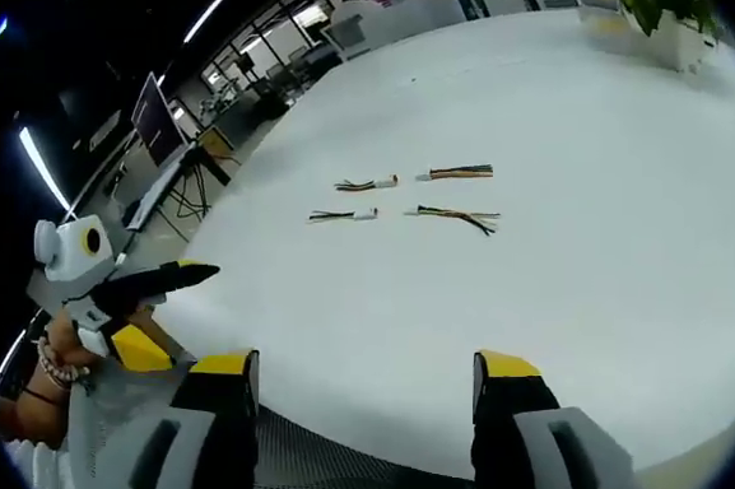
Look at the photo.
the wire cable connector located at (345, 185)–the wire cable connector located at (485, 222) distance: 7.7 inches
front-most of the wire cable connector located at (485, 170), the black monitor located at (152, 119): The wire cable connector
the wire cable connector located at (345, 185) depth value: 13.8 inches
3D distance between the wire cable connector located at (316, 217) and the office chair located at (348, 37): 96.0 inches
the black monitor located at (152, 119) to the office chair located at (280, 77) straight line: 187.9 inches
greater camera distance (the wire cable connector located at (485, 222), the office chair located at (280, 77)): The office chair
